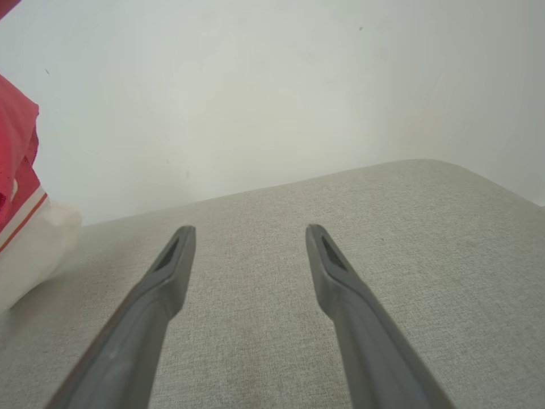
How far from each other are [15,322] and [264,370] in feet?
0.803

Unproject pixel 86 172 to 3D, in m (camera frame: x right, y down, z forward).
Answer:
(-0.367, -0.063, 0.534)

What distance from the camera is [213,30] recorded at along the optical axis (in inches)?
18.17

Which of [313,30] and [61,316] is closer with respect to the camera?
[61,316]

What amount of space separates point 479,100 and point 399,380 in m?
0.646

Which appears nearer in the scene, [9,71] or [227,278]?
[227,278]

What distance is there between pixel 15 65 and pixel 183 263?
1.961 ft

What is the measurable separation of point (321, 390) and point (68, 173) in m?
0.597

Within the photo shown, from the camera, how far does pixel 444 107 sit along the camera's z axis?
541 millimetres

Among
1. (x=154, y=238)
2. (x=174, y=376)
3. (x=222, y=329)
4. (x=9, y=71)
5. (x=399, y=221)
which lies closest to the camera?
(x=174, y=376)

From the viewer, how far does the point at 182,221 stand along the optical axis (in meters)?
0.359

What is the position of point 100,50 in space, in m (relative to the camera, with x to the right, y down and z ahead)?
(-0.283, -0.254, 0.456)

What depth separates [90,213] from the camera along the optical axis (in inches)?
22.35

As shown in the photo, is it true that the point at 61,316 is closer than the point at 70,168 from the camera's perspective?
Yes

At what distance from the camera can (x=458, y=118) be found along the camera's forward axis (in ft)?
1.807

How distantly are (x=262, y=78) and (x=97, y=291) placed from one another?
0.417 m

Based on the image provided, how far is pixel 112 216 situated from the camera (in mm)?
575

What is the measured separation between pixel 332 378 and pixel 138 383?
141 mm

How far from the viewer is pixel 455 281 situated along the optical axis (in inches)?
8.30

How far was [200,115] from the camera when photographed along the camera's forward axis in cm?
51.4

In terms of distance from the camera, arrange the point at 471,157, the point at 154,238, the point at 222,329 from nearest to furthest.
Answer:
the point at 222,329
the point at 154,238
the point at 471,157

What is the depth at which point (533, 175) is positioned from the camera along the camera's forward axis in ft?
2.007

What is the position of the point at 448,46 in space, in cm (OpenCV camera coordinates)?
(30.1, -27.1, 49.8)
